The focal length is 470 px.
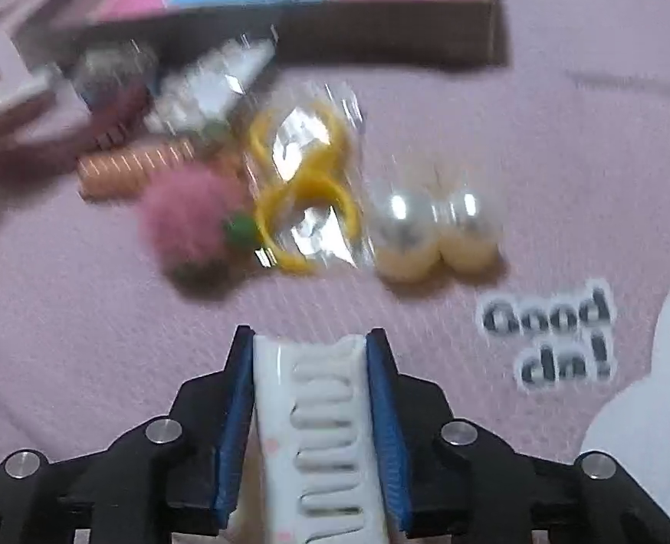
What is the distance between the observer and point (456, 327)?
14.5cm

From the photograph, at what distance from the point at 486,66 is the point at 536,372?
0.485ft

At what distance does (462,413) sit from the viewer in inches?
5.16

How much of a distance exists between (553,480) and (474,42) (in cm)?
19.4

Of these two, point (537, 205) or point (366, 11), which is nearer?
point (537, 205)

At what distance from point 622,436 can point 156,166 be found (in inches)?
7.75

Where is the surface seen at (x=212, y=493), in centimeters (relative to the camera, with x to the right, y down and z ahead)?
(-1.9, 3.6, 6.8)

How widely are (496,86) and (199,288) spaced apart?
0.509 ft

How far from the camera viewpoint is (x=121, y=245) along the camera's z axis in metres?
0.173

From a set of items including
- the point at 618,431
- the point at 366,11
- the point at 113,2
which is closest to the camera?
the point at 618,431

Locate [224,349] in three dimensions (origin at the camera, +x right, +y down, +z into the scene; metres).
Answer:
(-0.036, 0.026, 0.149)

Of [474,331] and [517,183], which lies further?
[517,183]

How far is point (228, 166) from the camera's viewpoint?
15.7cm

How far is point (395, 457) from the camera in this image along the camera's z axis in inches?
3.05

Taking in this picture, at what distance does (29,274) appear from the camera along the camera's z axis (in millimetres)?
168

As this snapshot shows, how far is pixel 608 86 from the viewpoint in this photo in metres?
0.187

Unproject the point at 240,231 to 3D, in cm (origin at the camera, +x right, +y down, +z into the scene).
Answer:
(-3.2, -1.3, 15.5)

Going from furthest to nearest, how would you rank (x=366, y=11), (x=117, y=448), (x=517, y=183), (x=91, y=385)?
1. (x=366, y=11)
2. (x=517, y=183)
3. (x=91, y=385)
4. (x=117, y=448)

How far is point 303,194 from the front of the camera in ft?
0.569

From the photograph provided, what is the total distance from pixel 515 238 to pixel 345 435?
0.310 feet

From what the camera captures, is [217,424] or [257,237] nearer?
[217,424]

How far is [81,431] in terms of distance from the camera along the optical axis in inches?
5.30

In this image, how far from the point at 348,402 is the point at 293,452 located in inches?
0.67
